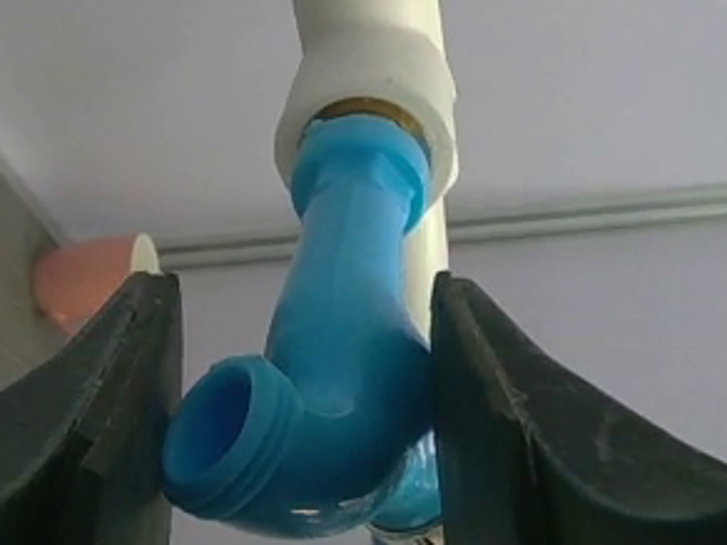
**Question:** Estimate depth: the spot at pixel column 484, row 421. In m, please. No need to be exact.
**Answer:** 0.09

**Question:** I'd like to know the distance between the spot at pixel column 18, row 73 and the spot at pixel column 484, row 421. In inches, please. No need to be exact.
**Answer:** 31

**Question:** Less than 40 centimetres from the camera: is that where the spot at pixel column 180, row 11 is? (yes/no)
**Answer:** no

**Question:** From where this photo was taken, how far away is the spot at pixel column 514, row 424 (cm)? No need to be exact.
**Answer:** 9

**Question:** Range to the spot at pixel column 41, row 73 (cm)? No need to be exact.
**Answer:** 79

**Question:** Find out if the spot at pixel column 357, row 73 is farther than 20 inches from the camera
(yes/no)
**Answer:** no

